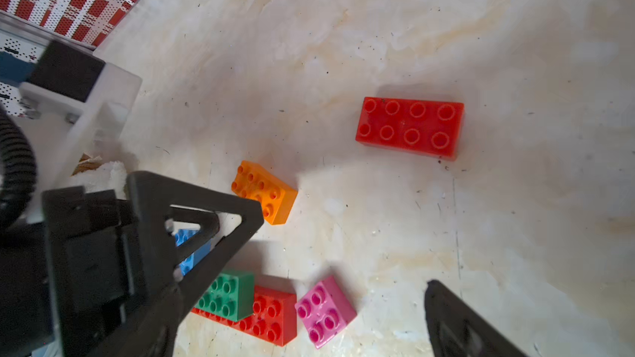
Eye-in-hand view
Operator: Determine whether the pink square brick at (326, 313) is wider than 0.61 in. Write 1 for yes and 0 for no.
Robot: 1
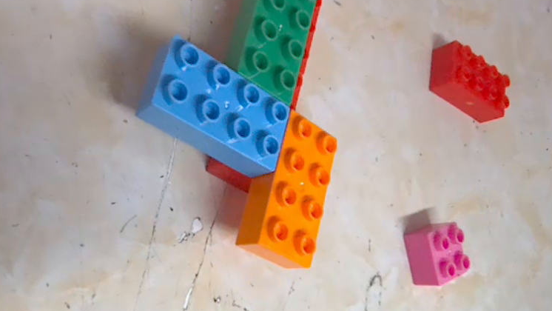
Operator: Determine whether the small pink studded square brick at (440, 262) is wider than 2 in. Write 1 for yes and 0 for no.
Robot: 0
